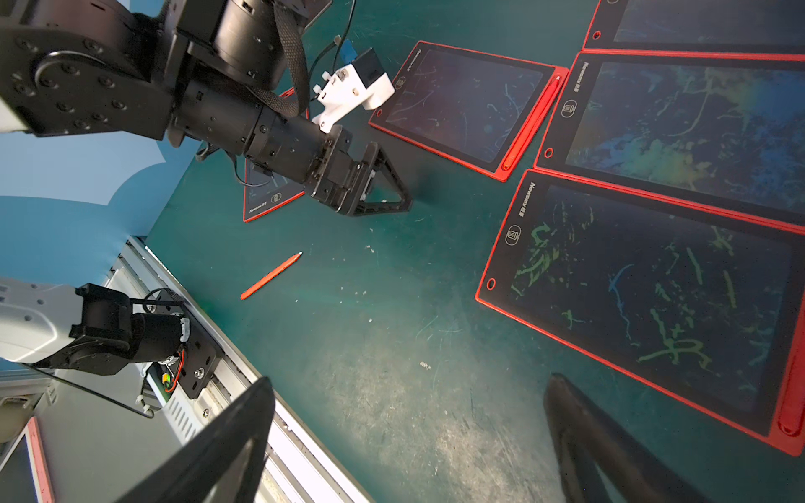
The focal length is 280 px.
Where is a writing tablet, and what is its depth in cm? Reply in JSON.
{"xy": [666, 287], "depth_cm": 23.6}
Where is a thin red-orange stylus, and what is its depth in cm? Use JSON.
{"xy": [289, 263], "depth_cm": 40.7}
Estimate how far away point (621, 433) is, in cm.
7.1
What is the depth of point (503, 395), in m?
0.259
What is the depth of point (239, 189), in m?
0.508
